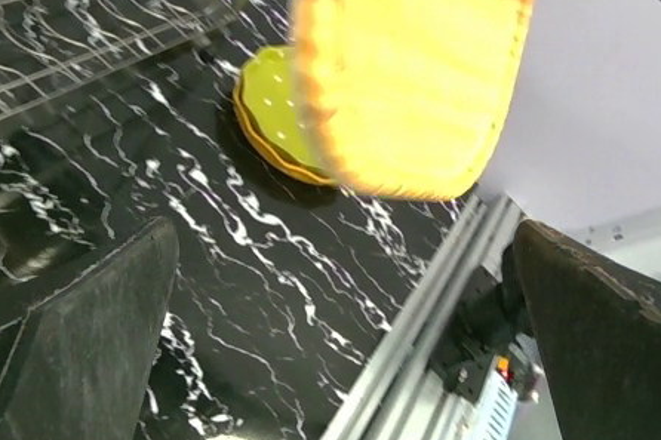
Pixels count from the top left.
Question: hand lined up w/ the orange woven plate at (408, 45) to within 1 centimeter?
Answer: no

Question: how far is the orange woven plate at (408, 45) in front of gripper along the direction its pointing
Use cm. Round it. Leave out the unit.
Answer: 10

